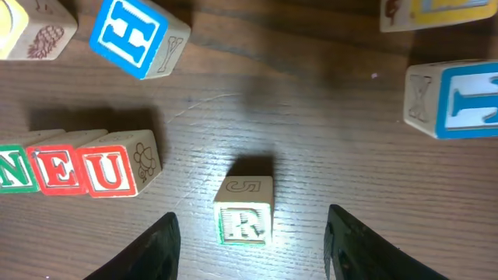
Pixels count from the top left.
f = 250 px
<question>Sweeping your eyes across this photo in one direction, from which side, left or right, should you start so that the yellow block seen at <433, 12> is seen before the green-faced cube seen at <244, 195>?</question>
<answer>Right.</answer>
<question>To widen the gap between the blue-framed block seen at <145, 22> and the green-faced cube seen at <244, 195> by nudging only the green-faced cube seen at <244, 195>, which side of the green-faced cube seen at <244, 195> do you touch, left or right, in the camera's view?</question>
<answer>Left.</answer>
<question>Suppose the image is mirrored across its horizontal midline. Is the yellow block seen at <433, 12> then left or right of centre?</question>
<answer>Right.</answer>
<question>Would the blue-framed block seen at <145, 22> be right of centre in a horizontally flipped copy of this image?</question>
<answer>Yes.</answer>
